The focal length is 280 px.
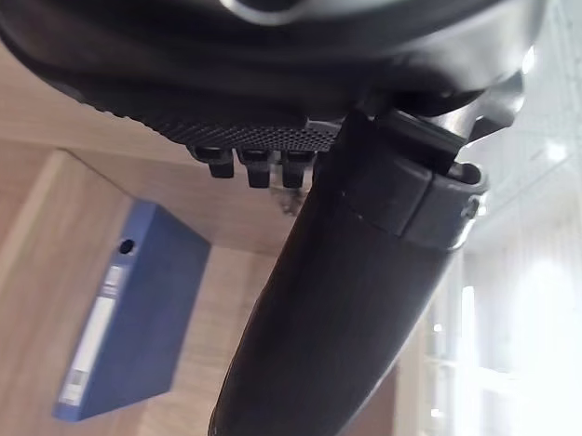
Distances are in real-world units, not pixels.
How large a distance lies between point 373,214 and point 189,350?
1.982 ft

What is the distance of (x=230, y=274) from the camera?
59.0 cm

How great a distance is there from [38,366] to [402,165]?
44.3cm

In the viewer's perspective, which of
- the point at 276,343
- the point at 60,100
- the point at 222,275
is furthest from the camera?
the point at 222,275

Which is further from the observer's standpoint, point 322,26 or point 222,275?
point 222,275

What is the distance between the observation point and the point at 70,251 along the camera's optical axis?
0.338m

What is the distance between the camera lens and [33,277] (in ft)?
0.984

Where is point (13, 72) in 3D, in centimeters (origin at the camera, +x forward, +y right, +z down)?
(24.7, -23.8, -12.5)

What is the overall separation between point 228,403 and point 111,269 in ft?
1.319

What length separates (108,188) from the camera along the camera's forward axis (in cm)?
38.0

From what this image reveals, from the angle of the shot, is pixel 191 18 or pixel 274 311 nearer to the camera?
pixel 191 18

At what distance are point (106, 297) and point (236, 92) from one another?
427mm

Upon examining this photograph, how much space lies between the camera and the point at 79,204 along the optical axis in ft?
1.129

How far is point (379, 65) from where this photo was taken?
0.140ft

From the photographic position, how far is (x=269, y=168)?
148 millimetres

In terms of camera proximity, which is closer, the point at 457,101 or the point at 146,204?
the point at 457,101

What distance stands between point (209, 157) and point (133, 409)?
558 mm

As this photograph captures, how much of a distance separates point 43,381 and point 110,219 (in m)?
0.204

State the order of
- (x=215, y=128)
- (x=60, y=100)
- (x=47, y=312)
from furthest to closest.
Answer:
(x=47, y=312)
(x=60, y=100)
(x=215, y=128)

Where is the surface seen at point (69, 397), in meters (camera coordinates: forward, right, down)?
(0.338, -0.274, 0.222)

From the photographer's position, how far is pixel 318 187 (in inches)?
2.21

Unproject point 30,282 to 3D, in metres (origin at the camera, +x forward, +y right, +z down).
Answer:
(0.298, -0.275, 0.068)

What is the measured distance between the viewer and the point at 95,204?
0.363 meters
